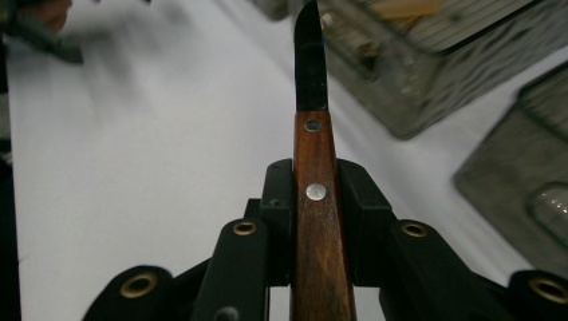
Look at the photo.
The spot at 307,150 is how far from the camera? Tell me briefly. Close to 9 cm.
What depth would a depth sensor at the camera report for the spot at 139,174? Tell me briefly. 22 cm from the camera.
how far away is the spot at 16,157 from the camera in this shot
Tell me briefly. Somewhere near 25 cm.
What's the camera's distance to the spot at 189,216? Tell me briefly. Roughly 20 cm from the viewpoint.
What is the distance between the spot at 139,174 and the spot at 253,197, measured point to point? Tell me briefly. Looks like 9 cm.
How far apart are the spot at 189,216 and the spot at 302,182 in real space, point to point? Tell me briefly. Close to 14 cm.
